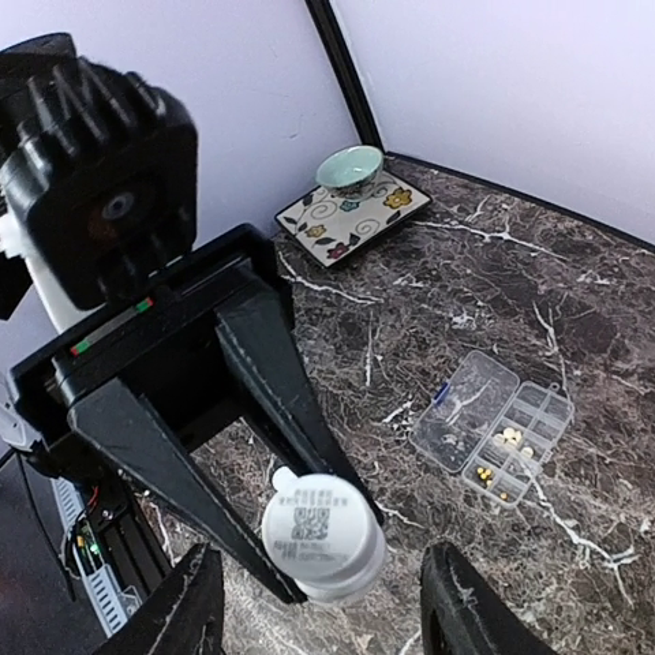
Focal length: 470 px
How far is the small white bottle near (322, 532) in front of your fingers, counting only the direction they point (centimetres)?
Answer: 0.6cm
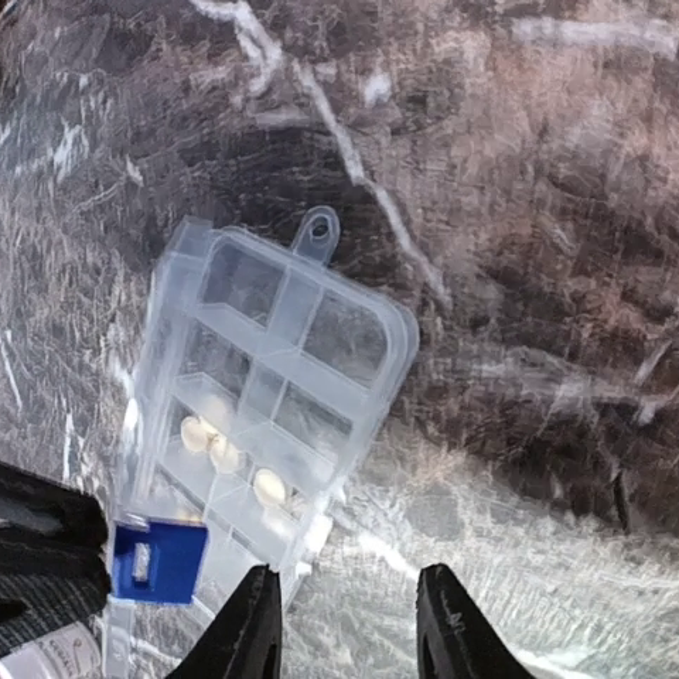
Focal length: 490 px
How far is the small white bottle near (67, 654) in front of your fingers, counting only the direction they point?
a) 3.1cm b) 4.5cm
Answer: b
